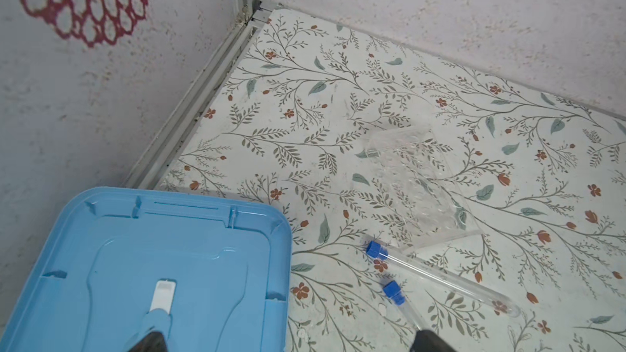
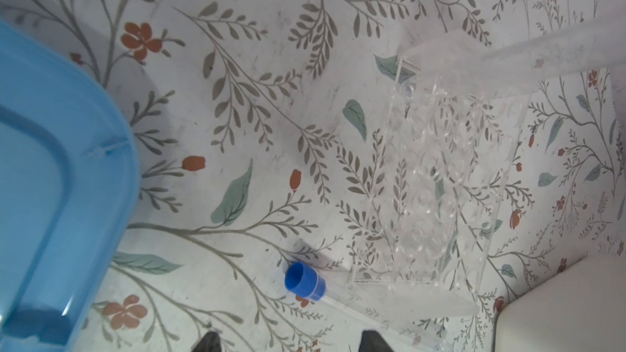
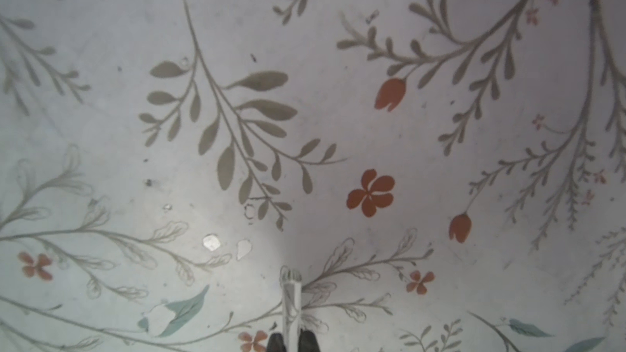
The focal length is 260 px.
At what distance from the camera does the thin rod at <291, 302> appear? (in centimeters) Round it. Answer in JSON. {"answer_cm": 11}
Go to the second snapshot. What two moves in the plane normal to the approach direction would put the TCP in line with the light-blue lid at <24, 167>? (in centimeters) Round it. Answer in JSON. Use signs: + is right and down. {"right_cm": -9, "down_cm": -6}
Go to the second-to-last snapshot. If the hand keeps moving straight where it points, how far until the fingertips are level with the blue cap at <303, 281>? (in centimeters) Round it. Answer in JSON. {"answer_cm": 4}
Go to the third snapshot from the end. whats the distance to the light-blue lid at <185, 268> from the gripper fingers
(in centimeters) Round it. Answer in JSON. {"answer_cm": 21}
